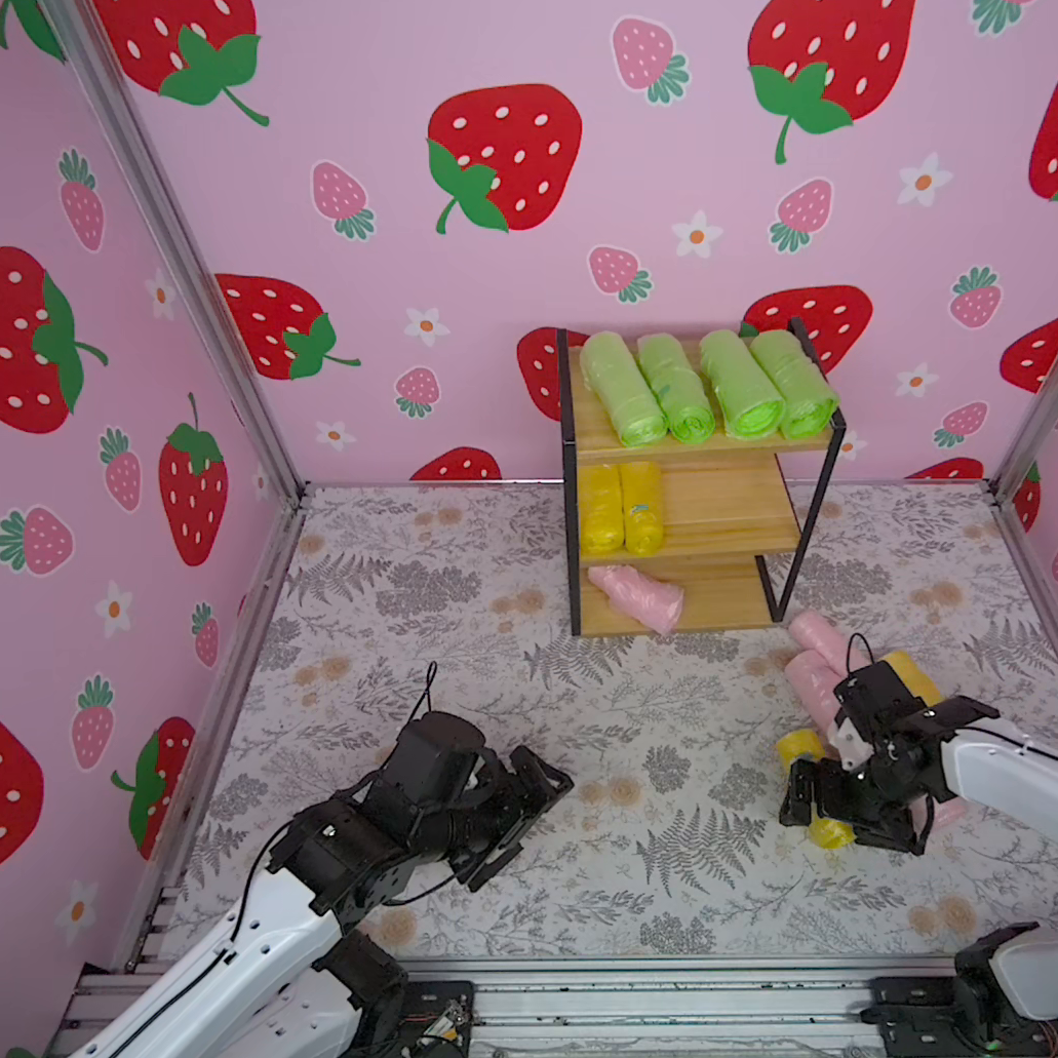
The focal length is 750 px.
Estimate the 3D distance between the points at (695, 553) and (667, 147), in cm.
47.6
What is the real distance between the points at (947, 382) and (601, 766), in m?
0.76
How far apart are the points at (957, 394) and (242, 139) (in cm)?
101.0
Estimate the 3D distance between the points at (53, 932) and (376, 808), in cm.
44.7
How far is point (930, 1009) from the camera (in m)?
0.75
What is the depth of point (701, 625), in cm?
105.8
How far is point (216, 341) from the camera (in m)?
1.01
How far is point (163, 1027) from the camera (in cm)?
44.8
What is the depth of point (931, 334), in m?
1.07
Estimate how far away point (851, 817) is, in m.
0.77
